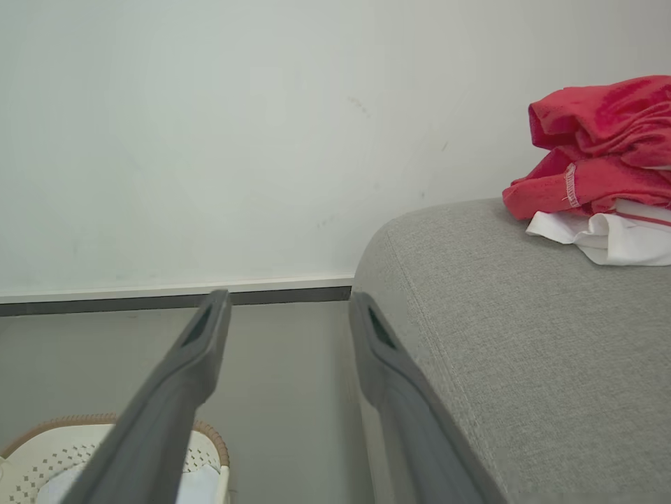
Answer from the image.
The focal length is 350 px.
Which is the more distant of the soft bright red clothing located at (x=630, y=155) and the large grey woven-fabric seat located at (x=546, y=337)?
the soft bright red clothing

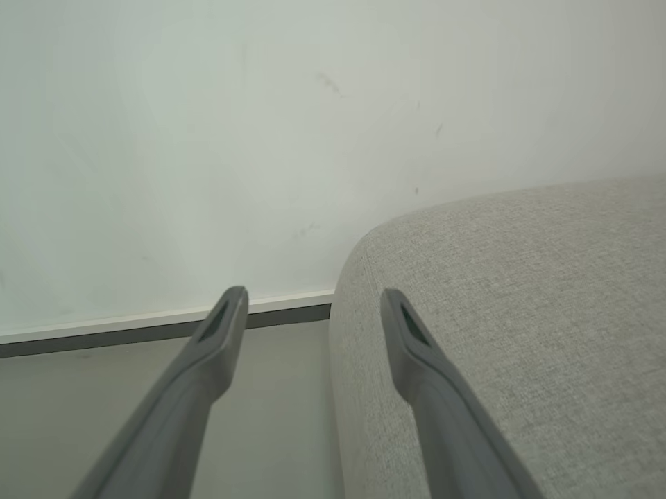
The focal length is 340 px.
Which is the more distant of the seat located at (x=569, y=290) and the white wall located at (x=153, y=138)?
the white wall

